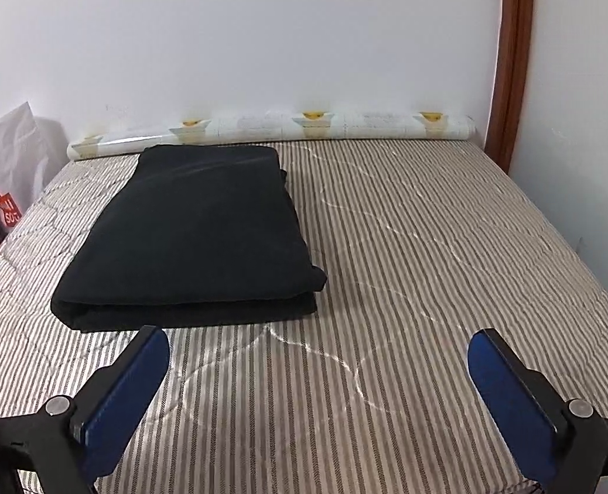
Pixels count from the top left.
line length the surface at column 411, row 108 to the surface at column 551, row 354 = 591 millimetres.
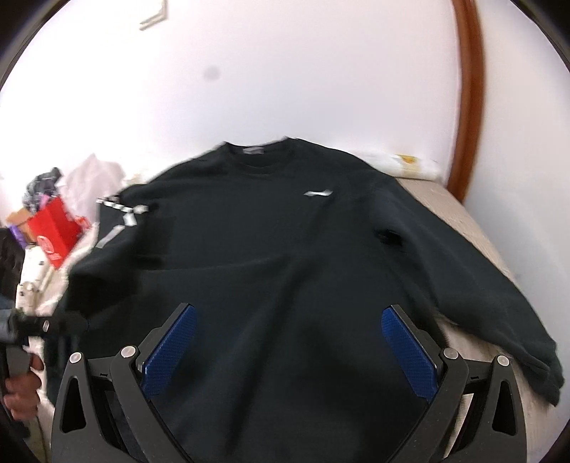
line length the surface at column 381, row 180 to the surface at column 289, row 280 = 291 millimetres.
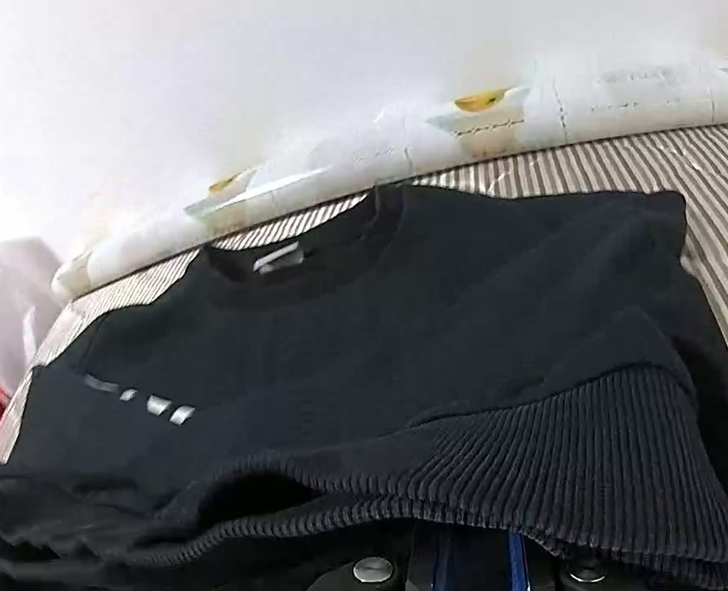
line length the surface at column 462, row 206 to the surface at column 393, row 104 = 161 millimetres.
